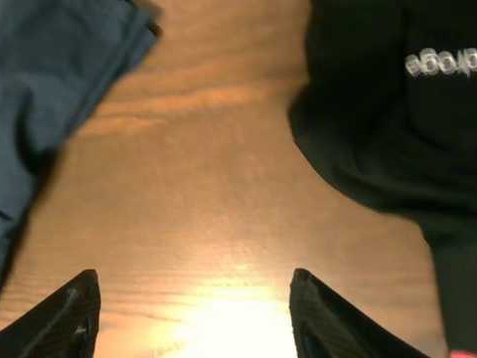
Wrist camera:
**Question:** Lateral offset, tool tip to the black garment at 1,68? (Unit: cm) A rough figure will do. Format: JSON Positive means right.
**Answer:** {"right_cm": -22}

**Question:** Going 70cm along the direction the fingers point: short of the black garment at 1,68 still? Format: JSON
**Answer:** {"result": false}

